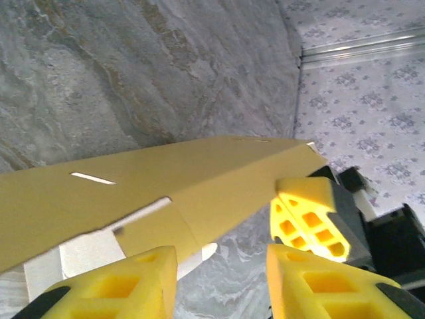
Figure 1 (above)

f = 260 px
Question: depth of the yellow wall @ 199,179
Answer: Depth: 0.147 metres.

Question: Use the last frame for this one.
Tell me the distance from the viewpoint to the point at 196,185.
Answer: The depth is 0.138 metres.

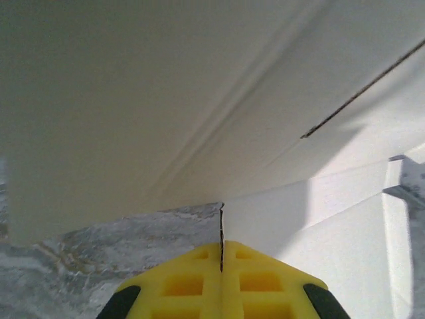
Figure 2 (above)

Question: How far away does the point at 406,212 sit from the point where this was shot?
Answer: Looks like 0.442 metres.

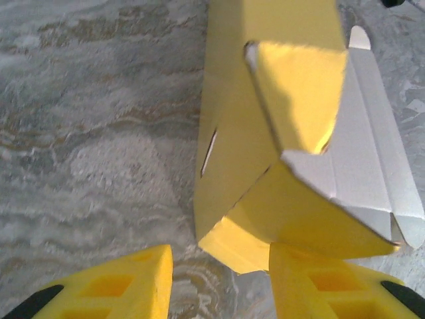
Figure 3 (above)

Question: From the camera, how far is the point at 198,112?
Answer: 0.216 metres.

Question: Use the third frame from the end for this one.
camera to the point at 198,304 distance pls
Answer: It's roughly 0.396 metres from the lens.

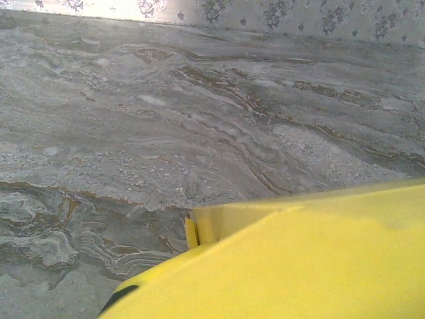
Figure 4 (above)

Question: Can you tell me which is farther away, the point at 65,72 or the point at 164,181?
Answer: My answer is the point at 65,72.

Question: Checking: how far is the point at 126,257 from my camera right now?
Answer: Its depth is about 0.161 metres.

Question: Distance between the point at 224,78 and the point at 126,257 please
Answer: Close to 0.258 metres.

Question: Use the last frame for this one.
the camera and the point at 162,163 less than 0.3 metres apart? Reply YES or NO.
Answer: YES

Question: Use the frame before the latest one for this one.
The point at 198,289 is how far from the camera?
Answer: It's about 0.160 metres away.

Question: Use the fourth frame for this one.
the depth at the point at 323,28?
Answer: Looks like 0.510 metres.

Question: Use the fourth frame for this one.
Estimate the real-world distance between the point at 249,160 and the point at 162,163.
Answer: Close to 0.077 metres.

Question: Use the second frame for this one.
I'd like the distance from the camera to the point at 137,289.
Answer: It's roughly 0.062 metres from the lens.

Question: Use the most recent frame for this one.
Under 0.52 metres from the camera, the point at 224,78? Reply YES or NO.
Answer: YES

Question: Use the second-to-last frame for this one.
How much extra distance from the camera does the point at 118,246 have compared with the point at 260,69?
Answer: 0.086 metres, approximately.

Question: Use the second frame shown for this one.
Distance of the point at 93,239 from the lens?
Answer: That's 0.270 metres.

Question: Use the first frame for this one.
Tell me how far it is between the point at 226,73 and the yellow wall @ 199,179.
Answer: That's roughly 0.308 metres.

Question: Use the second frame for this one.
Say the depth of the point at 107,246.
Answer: Close to 0.267 metres.

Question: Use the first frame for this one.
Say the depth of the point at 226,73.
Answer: About 0.415 metres.

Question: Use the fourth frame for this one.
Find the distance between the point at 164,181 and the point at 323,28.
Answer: Close to 0.482 metres.

